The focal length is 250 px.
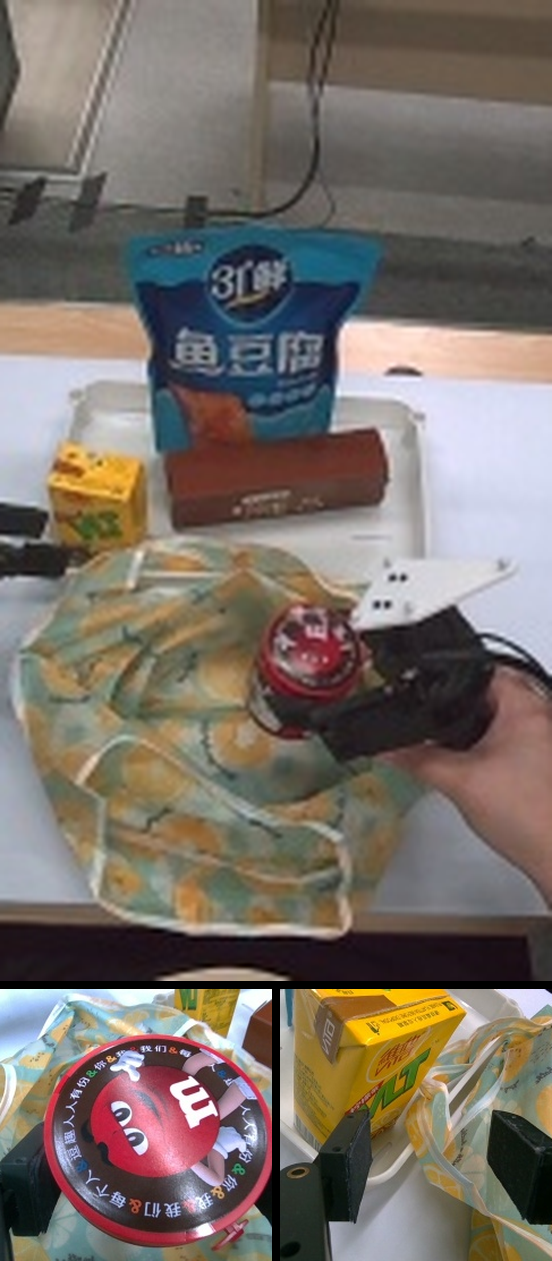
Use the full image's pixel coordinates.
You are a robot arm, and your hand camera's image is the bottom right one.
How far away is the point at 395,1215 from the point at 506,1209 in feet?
0.253

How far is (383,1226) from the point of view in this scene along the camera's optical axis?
16.2cm

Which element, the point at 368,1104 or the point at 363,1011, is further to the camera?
the point at 368,1104

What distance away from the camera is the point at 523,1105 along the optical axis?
0.566 feet

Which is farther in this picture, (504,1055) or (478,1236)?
(504,1055)

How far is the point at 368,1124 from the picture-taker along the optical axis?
9.8 centimetres

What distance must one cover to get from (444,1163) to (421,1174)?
65 millimetres

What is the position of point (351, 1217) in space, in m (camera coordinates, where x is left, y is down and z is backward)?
(0.020, 0.028, -0.074)

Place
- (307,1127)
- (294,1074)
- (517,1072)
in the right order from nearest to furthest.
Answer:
(294,1074) < (307,1127) < (517,1072)

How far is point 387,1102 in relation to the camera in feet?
0.479

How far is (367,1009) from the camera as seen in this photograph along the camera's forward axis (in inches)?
3.52

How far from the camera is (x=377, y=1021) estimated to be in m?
0.089

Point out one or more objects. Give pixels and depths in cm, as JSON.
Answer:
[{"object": "cloth bag", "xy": [460, 1102], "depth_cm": 19.5}, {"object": "yellow juice carton", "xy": [364, 1063], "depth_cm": 8.9}]

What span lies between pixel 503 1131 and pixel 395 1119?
10.4 cm

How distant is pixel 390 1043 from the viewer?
91 millimetres

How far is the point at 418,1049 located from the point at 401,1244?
4.82 inches

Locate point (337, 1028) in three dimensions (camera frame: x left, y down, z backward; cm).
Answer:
(2.8, -3.4, -8.5)

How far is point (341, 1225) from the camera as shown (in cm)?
15.2
